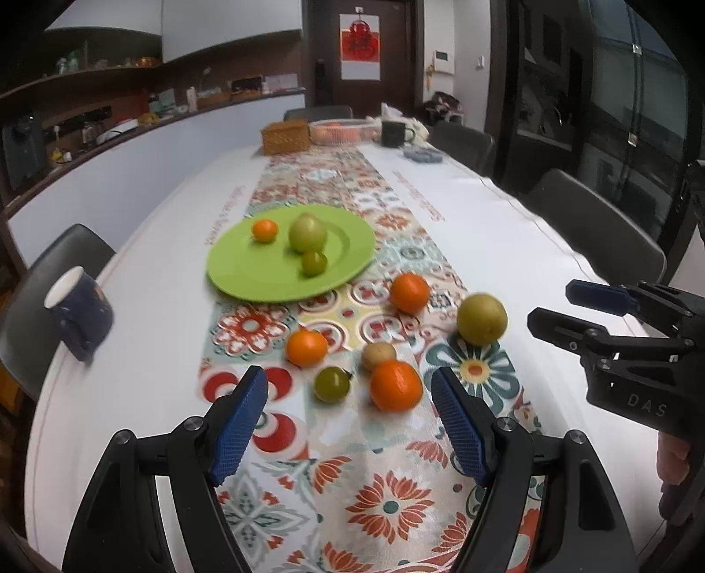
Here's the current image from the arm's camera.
- Point to a green plate, then give the depth in inches.
= 264,281, 11.8 in
- Give a pixel on a green apple, and its distance along the optical axis in inches.
= 307,233, 12.4 in
